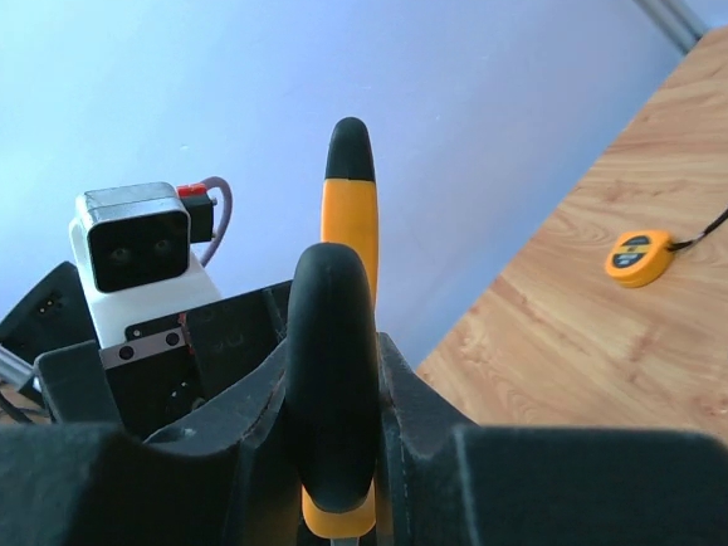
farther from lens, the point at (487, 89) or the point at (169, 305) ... The point at (487, 89)
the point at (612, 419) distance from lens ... 0.393 meters
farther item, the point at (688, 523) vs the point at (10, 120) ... The point at (10, 120)
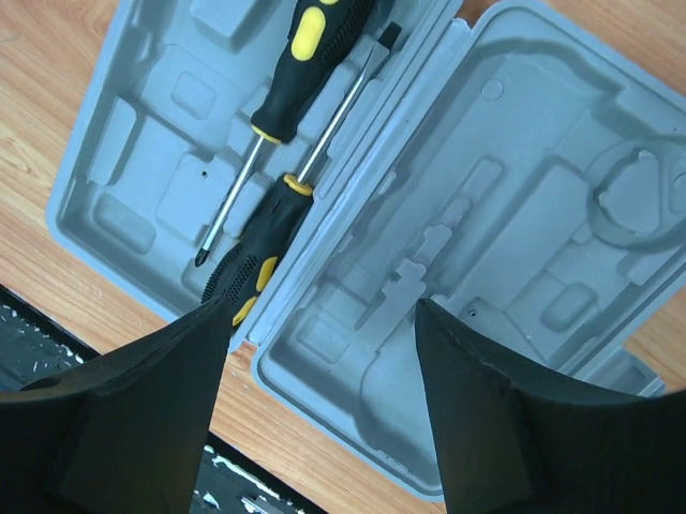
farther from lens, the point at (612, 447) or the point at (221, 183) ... The point at (221, 183)
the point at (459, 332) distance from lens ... 0.109 meters
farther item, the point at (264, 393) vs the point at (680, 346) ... The point at (264, 393)
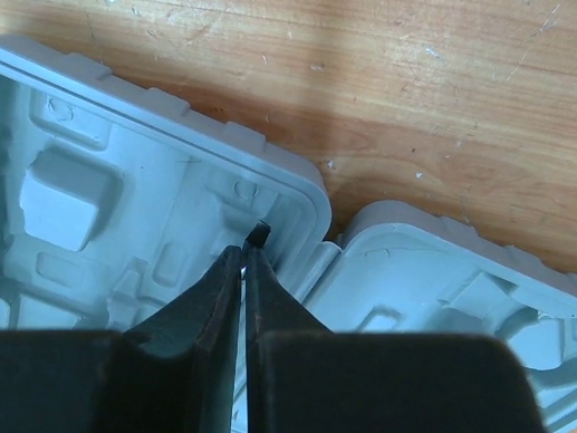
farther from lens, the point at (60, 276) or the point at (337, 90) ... The point at (60, 276)
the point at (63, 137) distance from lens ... 0.144 meters
